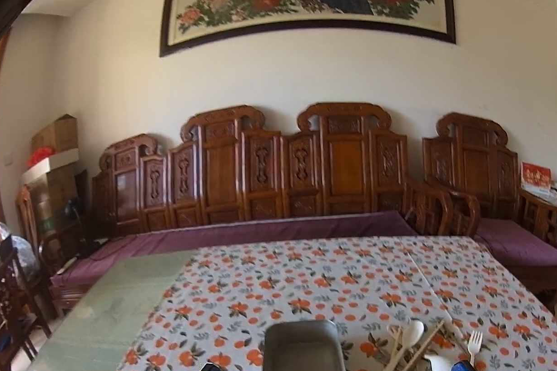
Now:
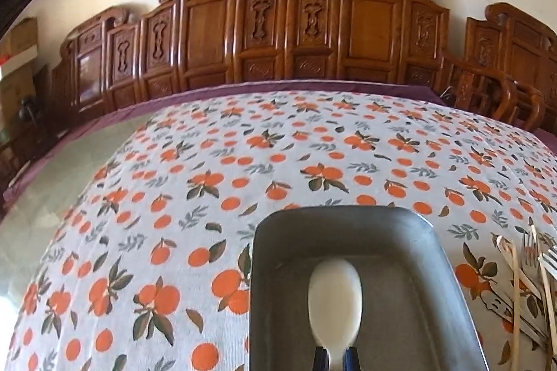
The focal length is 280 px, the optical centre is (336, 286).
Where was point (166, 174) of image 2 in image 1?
[214, 301]
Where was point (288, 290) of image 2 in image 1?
[279, 357]
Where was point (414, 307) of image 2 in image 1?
[333, 361]
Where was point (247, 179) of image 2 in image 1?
[261, 307]
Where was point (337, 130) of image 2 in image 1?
[311, 274]
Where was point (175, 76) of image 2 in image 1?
[198, 210]
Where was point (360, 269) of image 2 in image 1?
[311, 348]
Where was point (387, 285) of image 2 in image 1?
[323, 353]
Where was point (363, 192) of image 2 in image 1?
[319, 313]
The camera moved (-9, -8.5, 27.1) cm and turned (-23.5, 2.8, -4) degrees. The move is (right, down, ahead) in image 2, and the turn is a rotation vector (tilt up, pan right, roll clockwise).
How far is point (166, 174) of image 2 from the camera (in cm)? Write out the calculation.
Same point in image 1: (214, 301)
Lens distortion: too large to triangulate
Estimated depth ≈ 29.8 cm
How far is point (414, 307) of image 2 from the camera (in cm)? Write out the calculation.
Same point in image 1: (333, 361)
Lens distortion: small
With the camera's turn undone = (333, 361) rotated by (23.5, -2.8, 4) degrees = (318, 243)
Parallax in x = 318 − 414 = -96 px
Pixels from centre = 318 − 336 = -18 px
Depth = (focal length × move right − pixels from centre × move ahead) ÷ parallax = (280 × (-9) − (-18) × 27.1) ÷ (-96) = (-2520 − (-487.8)) ÷ (-96) = -2032.2 ÷ (-96) = 21.2 cm
